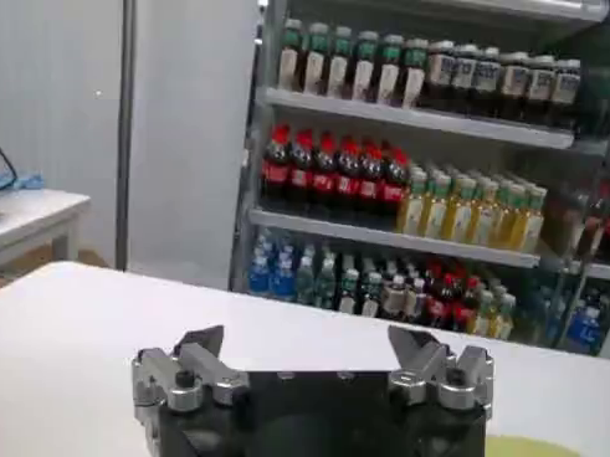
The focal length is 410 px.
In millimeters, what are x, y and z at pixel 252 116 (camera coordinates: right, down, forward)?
(-140, -298, 1082)

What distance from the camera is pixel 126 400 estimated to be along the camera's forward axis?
13.79 inches

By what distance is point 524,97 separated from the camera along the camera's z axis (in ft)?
3.962

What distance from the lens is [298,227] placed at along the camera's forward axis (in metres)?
1.242

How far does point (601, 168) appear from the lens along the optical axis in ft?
3.629

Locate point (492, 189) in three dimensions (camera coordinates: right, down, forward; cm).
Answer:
(55.2, -11.5, 124.3)

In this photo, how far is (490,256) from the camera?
1250mm

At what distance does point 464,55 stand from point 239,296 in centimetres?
101.4

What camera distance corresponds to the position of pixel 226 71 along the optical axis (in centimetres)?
172.3

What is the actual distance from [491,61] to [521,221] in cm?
47.5

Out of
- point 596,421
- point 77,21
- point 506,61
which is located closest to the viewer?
point 596,421

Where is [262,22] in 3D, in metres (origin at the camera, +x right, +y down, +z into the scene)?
(-0.108, -0.522, 1.034)

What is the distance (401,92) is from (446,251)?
19.12 inches

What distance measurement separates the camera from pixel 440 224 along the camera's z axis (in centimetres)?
126.6

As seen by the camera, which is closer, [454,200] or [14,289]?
[14,289]

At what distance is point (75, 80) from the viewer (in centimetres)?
175.6

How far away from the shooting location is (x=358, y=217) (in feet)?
4.187

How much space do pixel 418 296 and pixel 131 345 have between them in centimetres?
102.6

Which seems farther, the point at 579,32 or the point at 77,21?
the point at 77,21

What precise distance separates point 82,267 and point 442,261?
116.4cm

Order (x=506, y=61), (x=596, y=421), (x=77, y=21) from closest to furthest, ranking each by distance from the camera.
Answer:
1. (x=596, y=421)
2. (x=506, y=61)
3. (x=77, y=21)

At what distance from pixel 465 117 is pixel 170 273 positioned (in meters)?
1.460

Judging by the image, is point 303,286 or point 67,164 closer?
point 303,286
